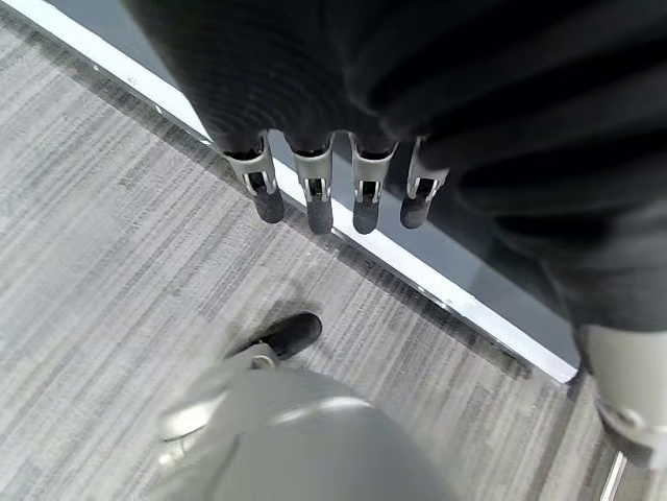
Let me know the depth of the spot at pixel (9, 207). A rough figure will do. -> about 49 centimeters
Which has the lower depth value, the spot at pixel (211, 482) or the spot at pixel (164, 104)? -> the spot at pixel (211, 482)
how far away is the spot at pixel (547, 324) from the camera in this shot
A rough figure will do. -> about 48 centimeters
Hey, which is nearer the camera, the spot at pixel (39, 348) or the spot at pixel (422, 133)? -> the spot at pixel (422, 133)
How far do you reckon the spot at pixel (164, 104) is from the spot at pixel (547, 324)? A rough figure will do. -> about 62 centimeters
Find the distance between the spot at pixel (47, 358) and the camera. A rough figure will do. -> about 48 centimeters
